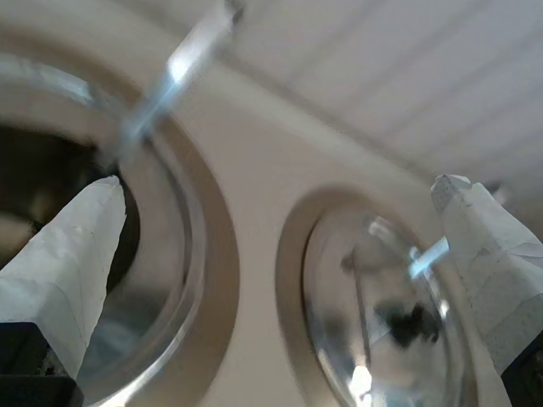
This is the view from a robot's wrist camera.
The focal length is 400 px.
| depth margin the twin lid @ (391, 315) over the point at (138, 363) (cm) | 20 |
